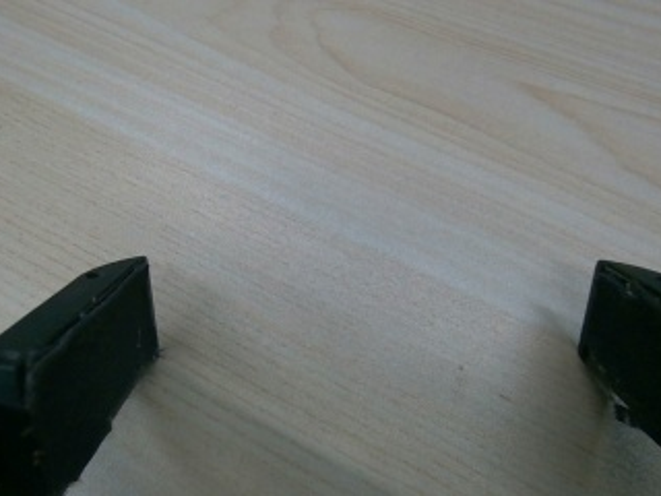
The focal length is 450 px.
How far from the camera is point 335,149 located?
12.5 cm

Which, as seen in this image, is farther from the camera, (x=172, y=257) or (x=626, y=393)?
(x=172, y=257)

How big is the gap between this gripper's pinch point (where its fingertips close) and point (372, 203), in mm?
21

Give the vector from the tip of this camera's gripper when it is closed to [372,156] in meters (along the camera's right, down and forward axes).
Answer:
(0.004, -0.034, 0.012)

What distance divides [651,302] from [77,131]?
142mm

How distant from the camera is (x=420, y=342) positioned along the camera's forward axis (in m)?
0.102

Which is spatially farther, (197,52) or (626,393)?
(197,52)

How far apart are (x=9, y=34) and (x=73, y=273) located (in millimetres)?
95

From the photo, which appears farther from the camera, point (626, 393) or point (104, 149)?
point (104, 149)

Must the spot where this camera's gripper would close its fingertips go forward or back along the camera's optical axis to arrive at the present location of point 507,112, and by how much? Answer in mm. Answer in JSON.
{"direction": "forward", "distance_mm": 20}

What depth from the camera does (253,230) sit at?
0.114 m

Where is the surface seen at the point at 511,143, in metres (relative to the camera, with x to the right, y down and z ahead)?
(0.051, -0.029, 0.127)

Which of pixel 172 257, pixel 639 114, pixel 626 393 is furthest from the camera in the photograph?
pixel 639 114

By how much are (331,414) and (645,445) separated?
65 mm

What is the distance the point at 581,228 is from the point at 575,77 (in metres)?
0.054

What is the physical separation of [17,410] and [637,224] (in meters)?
0.135

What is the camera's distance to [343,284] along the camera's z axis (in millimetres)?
108

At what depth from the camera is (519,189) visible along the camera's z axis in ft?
0.395

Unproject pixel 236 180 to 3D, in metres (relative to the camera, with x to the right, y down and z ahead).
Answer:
(-0.025, -0.018, 0.120)

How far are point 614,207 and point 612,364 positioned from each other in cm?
5.4

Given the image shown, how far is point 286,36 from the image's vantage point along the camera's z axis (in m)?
0.145

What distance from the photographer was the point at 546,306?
0.106m

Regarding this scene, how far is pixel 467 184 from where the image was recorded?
0.120 metres

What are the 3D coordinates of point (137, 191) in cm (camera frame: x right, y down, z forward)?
(-5.1, -1.5, 11.8)

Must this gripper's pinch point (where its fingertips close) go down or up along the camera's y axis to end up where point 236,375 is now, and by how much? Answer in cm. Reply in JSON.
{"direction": "down", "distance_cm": 1.9}

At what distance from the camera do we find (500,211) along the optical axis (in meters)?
0.117

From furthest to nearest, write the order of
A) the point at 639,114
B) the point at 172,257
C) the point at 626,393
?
the point at 639,114 → the point at 172,257 → the point at 626,393
